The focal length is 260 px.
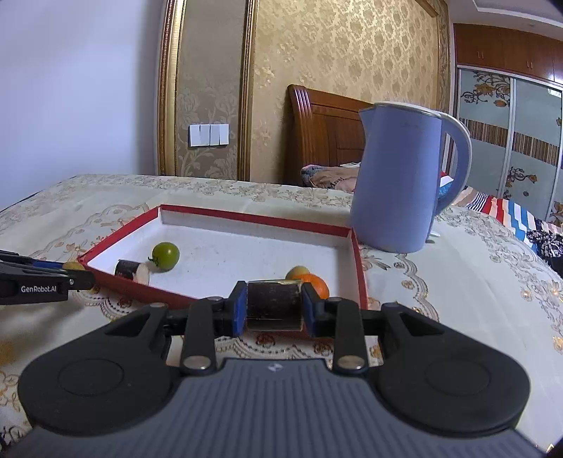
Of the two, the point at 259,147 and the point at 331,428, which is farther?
the point at 259,147

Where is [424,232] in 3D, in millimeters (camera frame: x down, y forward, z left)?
(16, 389, -253)

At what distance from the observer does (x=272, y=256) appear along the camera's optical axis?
35.4cm

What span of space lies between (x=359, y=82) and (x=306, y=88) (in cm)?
51.8

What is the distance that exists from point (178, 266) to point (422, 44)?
2728 mm

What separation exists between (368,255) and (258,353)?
0.23m

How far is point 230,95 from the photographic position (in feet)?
3.34

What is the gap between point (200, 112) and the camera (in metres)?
0.97

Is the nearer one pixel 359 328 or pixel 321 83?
pixel 359 328

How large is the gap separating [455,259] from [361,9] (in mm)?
1775

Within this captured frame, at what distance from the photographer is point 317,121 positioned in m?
1.26

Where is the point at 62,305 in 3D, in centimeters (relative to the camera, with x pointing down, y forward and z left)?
(9.5, 21.9, 24.4)

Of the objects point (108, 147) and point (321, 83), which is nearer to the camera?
point (108, 147)

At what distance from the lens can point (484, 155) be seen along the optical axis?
245.8 centimetres

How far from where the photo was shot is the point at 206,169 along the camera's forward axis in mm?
1082

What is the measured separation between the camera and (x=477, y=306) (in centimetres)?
25.5

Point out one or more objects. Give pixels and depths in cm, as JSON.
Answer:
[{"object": "blue kettle", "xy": [404, 176], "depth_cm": 35.8}]

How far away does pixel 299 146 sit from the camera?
1227mm
